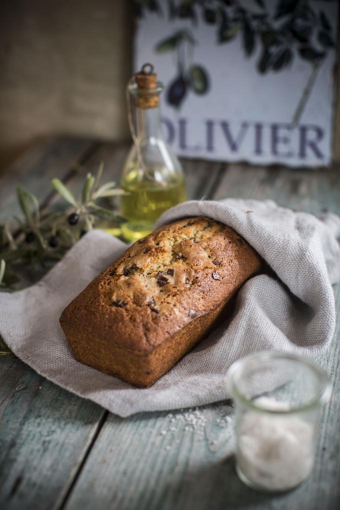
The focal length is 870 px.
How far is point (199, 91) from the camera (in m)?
1.032
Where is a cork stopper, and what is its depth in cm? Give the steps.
Pixel: (146, 87)
Edges: (146, 64), (147, 108)
Apparent size = sqrt((147 - 146)**2 + (108 - 64)**2) = 44 px
Real size ~ 4.1 cm
Distance = focal length * real size / apparent size = 870 * 4.1 / 44 = 81.1 cm
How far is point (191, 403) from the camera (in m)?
0.639
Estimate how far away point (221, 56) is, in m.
1.010
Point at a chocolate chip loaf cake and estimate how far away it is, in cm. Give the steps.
Pixel: (158, 300)
Edges: (80, 361), (239, 235)
Apparent size = sqrt((239 - 80)**2 + (361 - 235)**2) = 203 px
Real size ~ 15.7 cm
Distance = focal length * real size / apparent size = 870 * 15.7 / 203 = 67.3 cm
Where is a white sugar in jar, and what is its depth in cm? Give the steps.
Pixel: (276, 417)
Edges: (272, 491), (279, 352)
Apparent size = sqrt((279 - 272)**2 + (491 - 352)**2) = 139 px
Real size ~ 9.3 cm
Distance = focal length * real size / apparent size = 870 * 9.3 / 139 = 58.2 cm
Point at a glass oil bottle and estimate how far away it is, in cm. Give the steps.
Pixel: (148, 160)
Edges: (146, 64), (148, 232)
Apparent size = sqrt((148 - 146)**2 + (232 - 64)**2) = 168 px
Real size ~ 16.0 cm
Distance = focal length * real size / apparent size = 870 * 16.0 / 168 = 82.9 cm
